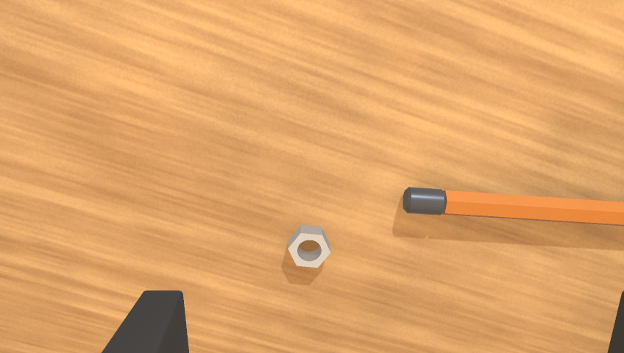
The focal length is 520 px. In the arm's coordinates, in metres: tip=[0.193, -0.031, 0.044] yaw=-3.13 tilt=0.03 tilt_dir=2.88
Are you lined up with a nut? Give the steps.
Nut: at (309, 257)
Going straight down, the gripper lands at: (353, 166)
Error right in the picture ≈ -0.015 m
Error up in the picture ≈ -0.033 m
Picture right, in the arm's axes = (cos(yaw), sin(yaw)) = (cos(-3.13), sin(-3.13)) = (-1.000, -0.012)
Picture up, in the arm's axes = (-sin(yaw), cos(yaw)) = (0.012, -1.000)
Move = error right × picture right + error up × picture up = -0.015 × (-1.000, -0.012) + (-0.033) × (0.012, -1.000) = (0.015, 0.033) m
Goal = tip + move = (0.193, -0.031) + (0.015, 0.033) = (0.208, 0.002) m
Length of the move = √(0.015² + 0.033²) = 0.036 m
Lined up (within 0.02 m)? 0.036 ≥ 0.02, so no
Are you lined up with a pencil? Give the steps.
Pencil: at (512, 207)
Going straight down, the gripper lands at: (353, 166)
Error right in the picture ≈ 0.052 m
Error up in the picture ≈ -0.013 m
Picture right, in the arm's axes = (cos(yaw), sin(yaw)) = (cos(-3.13), sin(-3.13)) = (-1.000, -0.012)
Picture up, in the arm's axes = (-sin(yaw), cos(yaw)) = (0.012, -1.000)
Move = error right × picture right + error up × picture up = 0.052 × (-1.000, -0.012) + (-0.013) × (0.012, -1.000) = (-0.052, 0.012) m
Goal = tip + move = (0.193, -0.031) + (-0.052, 0.012) = (0.141, -0.019) m
Length of the move = √((-0.052)² + 0.012²) = 0.053 m
Lined up (within 0.02 m)? 0.053 ≥ 0.02, so no
